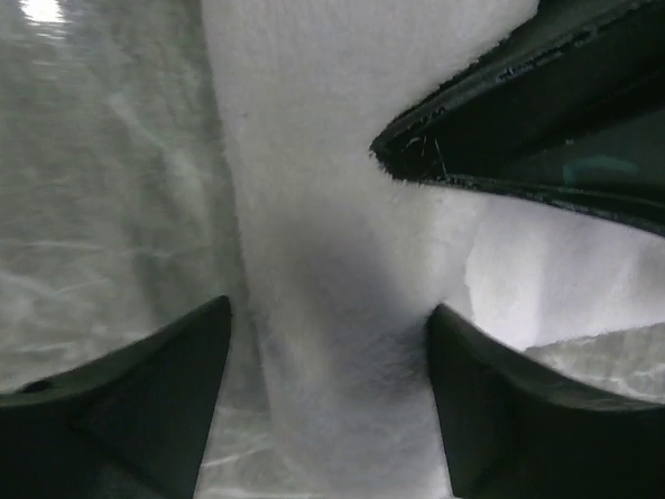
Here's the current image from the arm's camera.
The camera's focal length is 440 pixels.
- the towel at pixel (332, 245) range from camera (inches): 5.2
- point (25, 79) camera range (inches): 5.3
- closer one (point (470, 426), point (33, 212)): point (470, 426)
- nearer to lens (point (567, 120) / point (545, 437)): point (545, 437)
